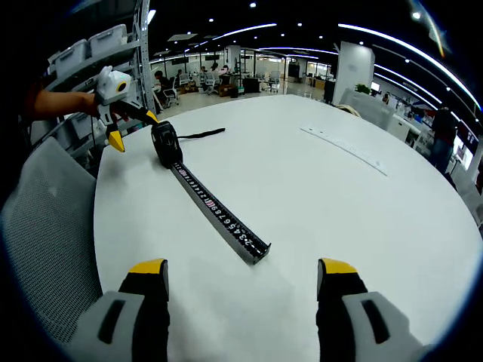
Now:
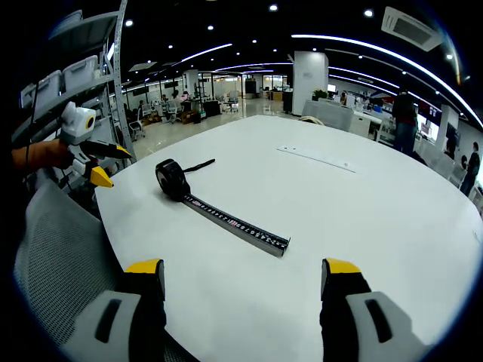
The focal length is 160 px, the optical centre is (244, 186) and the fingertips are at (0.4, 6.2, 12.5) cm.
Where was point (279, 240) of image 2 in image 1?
[256, 242]
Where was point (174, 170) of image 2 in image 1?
[166, 133]
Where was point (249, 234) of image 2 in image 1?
[222, 223]
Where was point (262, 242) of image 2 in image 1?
[233, 238]
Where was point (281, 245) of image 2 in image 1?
[256, 250]
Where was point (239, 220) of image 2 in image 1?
[218, 202]
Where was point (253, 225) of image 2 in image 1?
[232, 213]
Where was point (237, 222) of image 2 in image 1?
[214, 204]
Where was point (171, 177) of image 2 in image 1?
[161, 140]
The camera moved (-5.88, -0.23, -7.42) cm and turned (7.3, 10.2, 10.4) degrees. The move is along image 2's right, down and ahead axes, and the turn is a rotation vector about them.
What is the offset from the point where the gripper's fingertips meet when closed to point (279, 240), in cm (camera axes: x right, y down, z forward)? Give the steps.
Match in image 1: (256, 242)
Lens distortion: small
Corrected for the turn = (256, 242) rotated by (-7.3, -10.2, -10.4) degrees = (240, 265)
Shift in x = 240 − 279 = -39 px
Pixels from centre = 240 − 244 = -4 px
Depth = (focal length × move right − pixels from centre × move ahead) / shift = (160 × (-5.88) − (-4) × (-7.42)) / (-39) = (-940.8 − 29.68) / (-39) = -970.48 / (-39) = 24.9 cm
Right of the camera ≈ 5.9 cm
Down from the camera ≈ 8.9 cm
Offset = (right, down, depth) − fingertips = (5.9, 8.9, 24.9) − (0.4, 6.2, 12.5) = (5.5, 2.7, 12.4) cm
If I closed now, would that point be between the fingertips? no
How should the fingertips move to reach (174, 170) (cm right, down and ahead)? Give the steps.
Match in image 1: (166, 133)
Lens distortion: too large to triangulate
Depth by eye ≈ 32.4 cm
Right of the camera ≈ -15.1 cm
Down from the camera ≈ -3.4 cm
Offset = (right, down, depth) − fingertips = (-15.1, -3.4, 32.4) − (0.4, 6.2, 12.5) = (-15.5, -9.6, 19.9) cm
If I closed now, would that point be between the fingertips? no
